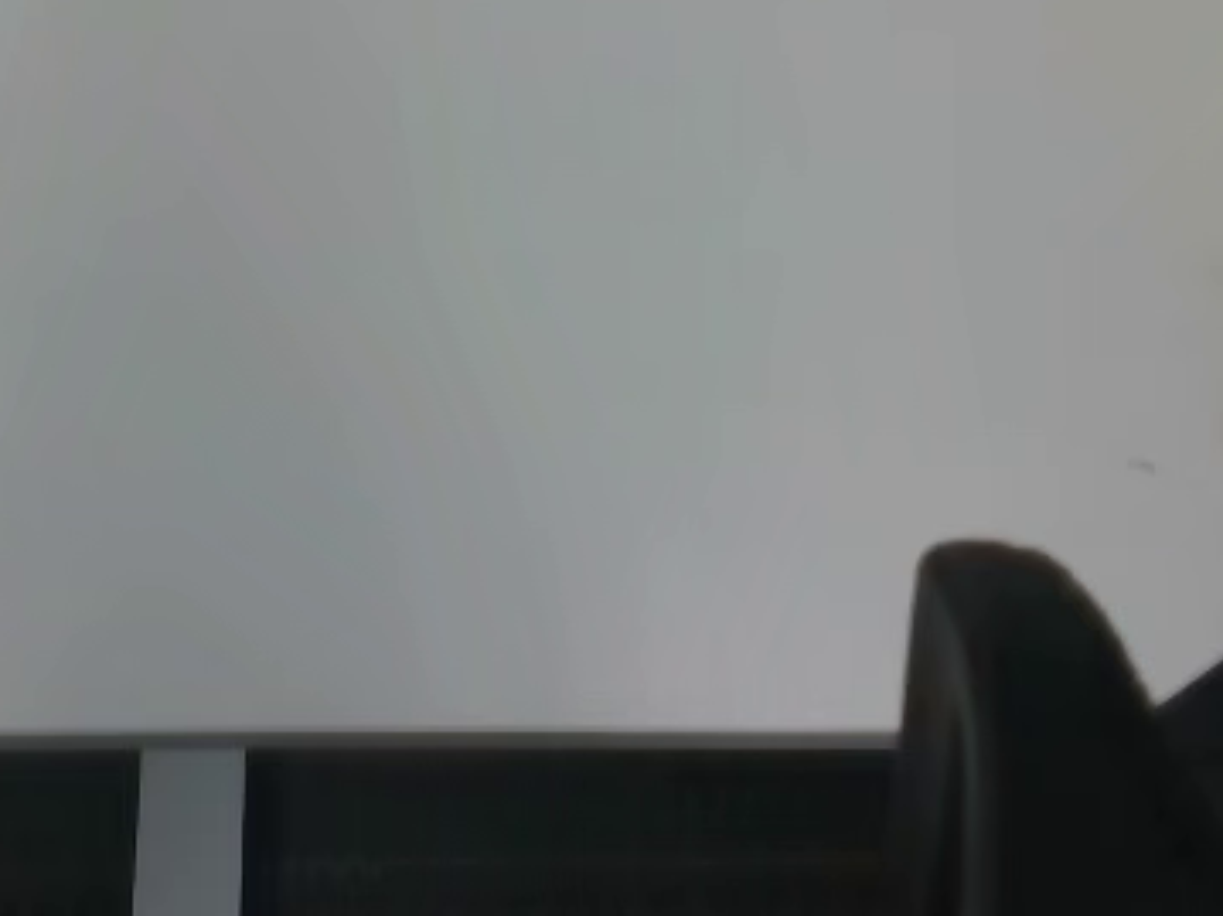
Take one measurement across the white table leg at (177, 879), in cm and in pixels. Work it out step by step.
Actual size: about 6.9 cm
Opposite edges: (136, 878), (241, 881)
Size in the image = sqrt((241 - 136)^2 + (881 - 878)^2) = 105 px
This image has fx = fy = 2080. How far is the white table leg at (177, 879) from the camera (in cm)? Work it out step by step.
Distance from the camera = focal length * actual size / size in the image = 2080 * 6.9 / 105 = 136.7 cm
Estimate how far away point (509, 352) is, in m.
0.504
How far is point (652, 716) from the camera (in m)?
0.466
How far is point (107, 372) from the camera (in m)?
0.504
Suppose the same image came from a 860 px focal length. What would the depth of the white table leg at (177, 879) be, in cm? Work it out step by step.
Distance from the camera = focal length * actual size / size in the image = 860 * 6.9 / 105 = 56.5 cm
